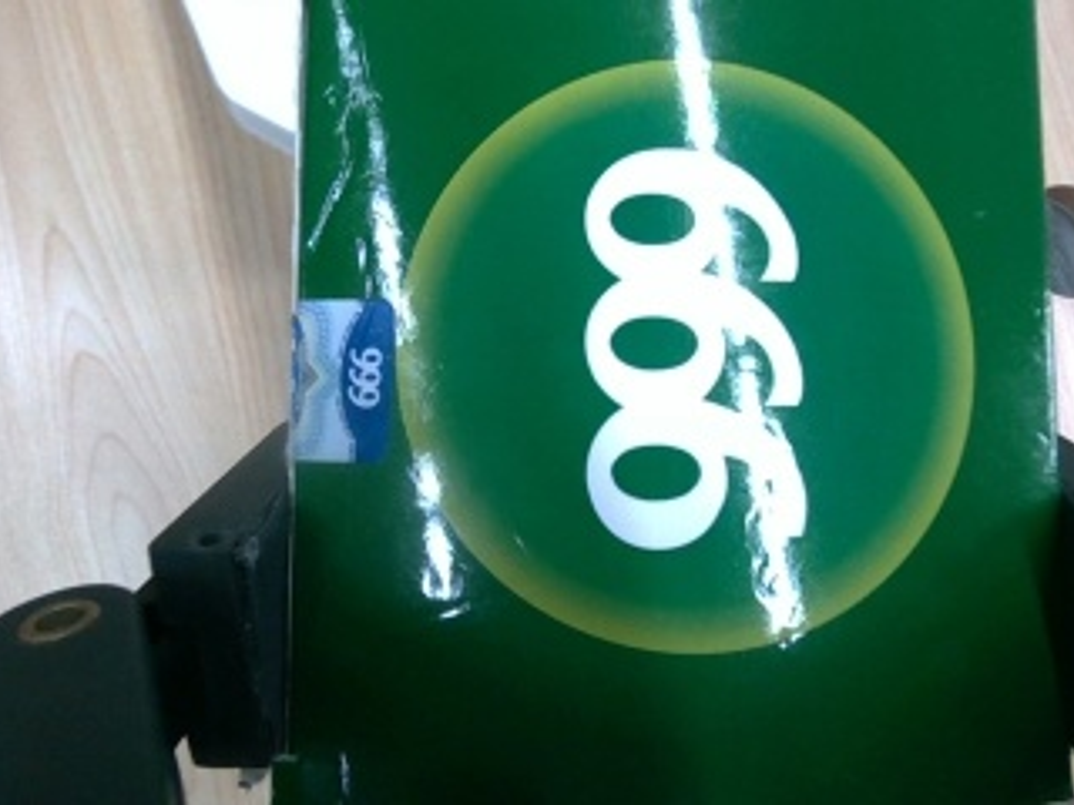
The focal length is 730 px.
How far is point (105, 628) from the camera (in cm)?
6.1
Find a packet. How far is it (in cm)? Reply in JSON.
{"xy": [676, 481], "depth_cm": 7.3}
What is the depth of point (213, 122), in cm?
26.5
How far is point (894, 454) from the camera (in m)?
0.074
